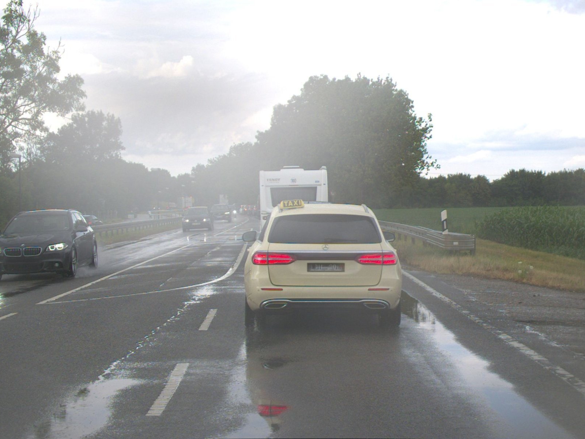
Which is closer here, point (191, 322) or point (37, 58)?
point (191, 322)

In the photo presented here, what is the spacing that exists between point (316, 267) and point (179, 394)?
433cm

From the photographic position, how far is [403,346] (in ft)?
42.1

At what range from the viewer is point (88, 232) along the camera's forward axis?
27.1 meters

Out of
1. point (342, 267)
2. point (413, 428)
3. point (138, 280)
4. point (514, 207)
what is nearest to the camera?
point (413, 428)

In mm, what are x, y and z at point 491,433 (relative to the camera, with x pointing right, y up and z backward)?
(1292, -1374, -8096)

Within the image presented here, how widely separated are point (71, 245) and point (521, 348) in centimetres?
1606

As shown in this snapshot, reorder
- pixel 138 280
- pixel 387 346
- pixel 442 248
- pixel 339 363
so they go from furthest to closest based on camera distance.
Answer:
pixel 442 248 → pixel 138 280 → pixel 387 346 → pixel 339 363

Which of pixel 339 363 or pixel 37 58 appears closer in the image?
pixel 339 363

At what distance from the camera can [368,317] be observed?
13.7 metres

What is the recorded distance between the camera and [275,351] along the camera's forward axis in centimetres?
1342

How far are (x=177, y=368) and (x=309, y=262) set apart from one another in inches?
118

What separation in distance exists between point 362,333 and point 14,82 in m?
44.2

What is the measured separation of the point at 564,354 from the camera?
12.0 m

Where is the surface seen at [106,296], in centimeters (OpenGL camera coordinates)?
(-297, -122, -2003)

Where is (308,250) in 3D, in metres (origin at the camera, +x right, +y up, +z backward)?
(0.18, -0.34, -13.77)

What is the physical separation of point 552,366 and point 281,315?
4081mm

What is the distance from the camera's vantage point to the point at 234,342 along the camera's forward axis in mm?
13408

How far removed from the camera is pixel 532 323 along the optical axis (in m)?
15.3

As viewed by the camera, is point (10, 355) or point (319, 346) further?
point (319, 346)

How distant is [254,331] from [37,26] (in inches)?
1820

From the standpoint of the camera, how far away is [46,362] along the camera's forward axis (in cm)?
1166

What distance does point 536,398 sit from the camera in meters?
9.46
